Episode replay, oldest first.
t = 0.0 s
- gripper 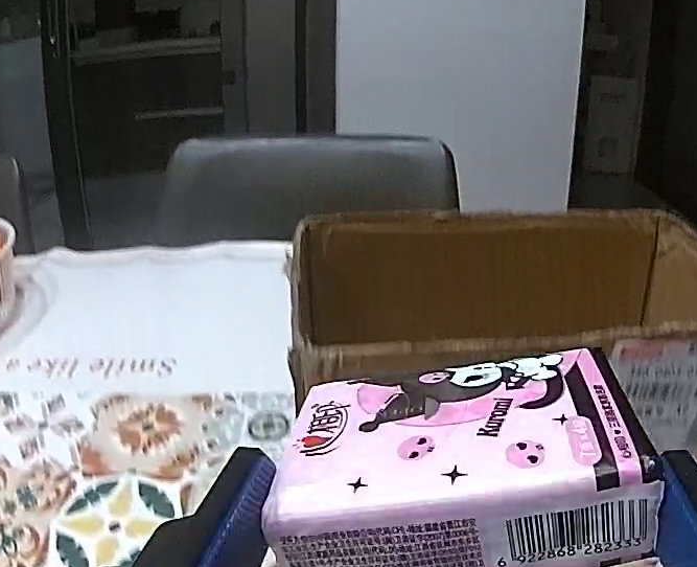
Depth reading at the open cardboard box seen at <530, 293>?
396mm.

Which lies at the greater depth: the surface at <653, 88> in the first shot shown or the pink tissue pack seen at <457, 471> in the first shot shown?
The surface at <653, 88> in the first shot shown.

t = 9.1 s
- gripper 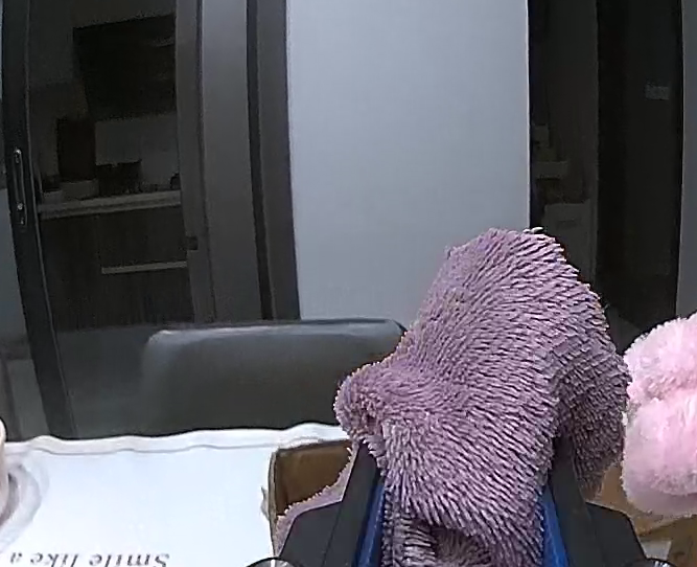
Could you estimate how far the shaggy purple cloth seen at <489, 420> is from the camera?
105mm.

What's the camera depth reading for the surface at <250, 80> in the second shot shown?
1537mm.

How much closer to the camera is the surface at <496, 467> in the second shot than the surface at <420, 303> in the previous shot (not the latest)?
298mm.

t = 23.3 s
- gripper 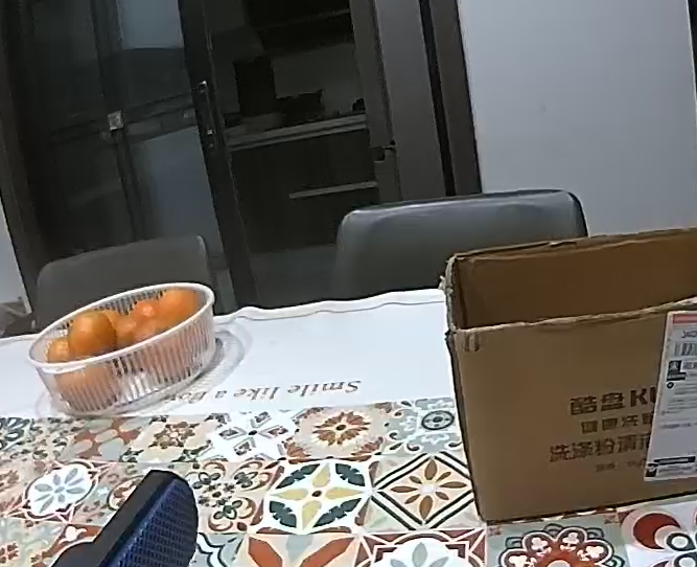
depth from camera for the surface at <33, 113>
1976mm.

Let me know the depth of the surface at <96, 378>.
692mm.

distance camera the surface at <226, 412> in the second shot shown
803mm.

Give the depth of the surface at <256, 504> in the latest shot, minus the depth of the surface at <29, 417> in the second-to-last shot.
-1250mm.

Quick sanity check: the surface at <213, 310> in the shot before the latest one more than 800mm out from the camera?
Yes.

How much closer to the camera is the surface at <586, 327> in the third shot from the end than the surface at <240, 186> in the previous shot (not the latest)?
1237mm.

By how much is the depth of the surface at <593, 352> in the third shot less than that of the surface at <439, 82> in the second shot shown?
1132mm.

